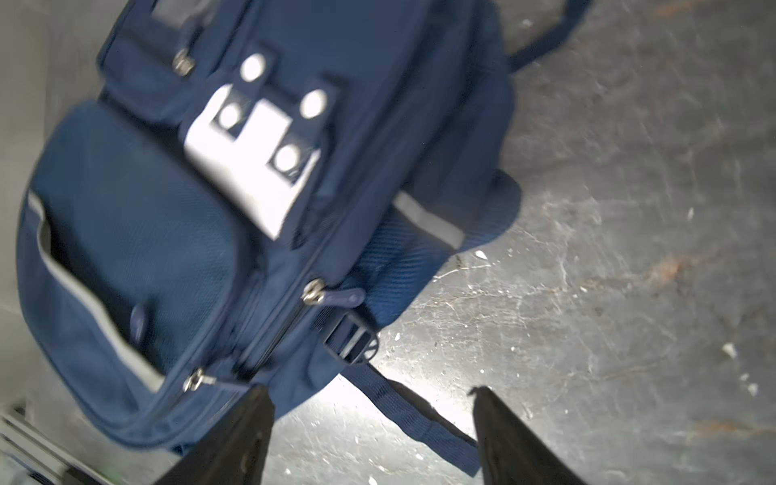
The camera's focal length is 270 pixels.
1. how far is the hand from the side buckle at <351, 338> at the finger tips
Report lengths in centimetres. Answer in JSON.
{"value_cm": 9.0}
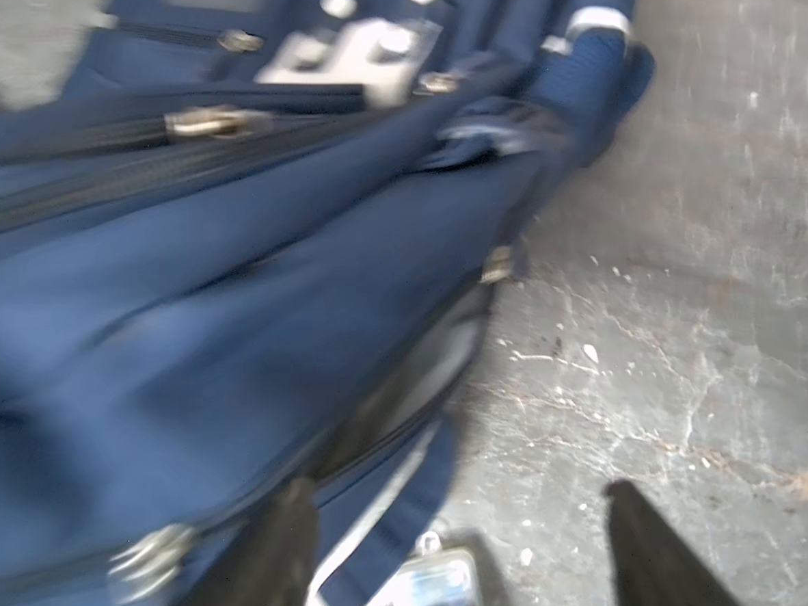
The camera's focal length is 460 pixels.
2. how far is the hand from the backpack at <186, 287> at the finger tips
Report lengths in centimetres. Answer in JSON.
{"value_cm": 8.2}
